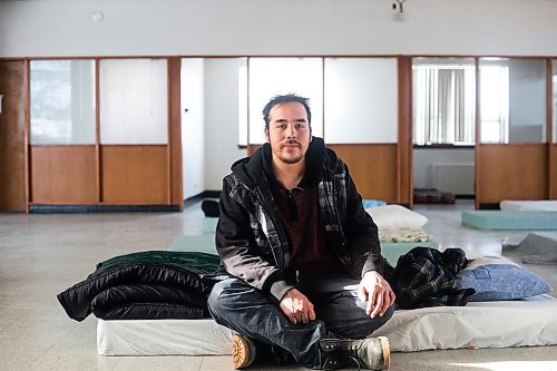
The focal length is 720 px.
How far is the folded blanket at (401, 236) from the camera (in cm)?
486.7
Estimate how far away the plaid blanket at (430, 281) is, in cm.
284.2
